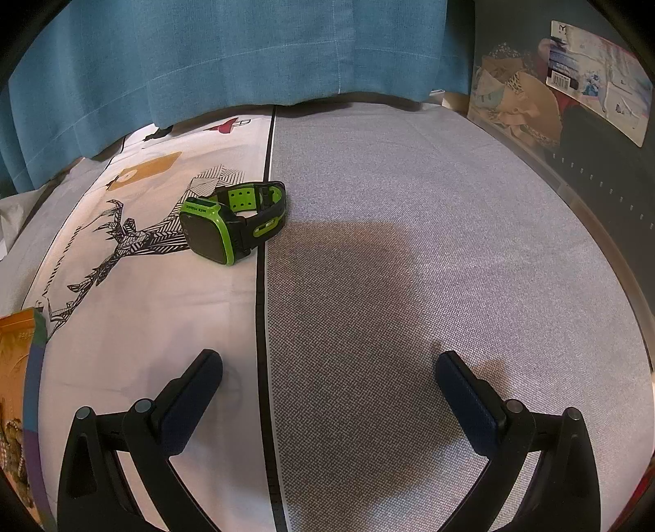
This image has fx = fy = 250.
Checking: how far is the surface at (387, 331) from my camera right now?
About 12.2 cm
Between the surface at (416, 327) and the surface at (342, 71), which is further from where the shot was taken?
The surface at (342, 71)
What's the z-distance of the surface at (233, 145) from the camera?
About 26.1 cm
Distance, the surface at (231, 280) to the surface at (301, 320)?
About 5.0 cm
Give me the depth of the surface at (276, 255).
About 15.2 cm
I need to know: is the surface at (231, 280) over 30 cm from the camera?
No
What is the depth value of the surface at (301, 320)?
About 12.6 cm
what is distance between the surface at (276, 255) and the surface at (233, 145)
About 20.0 cm
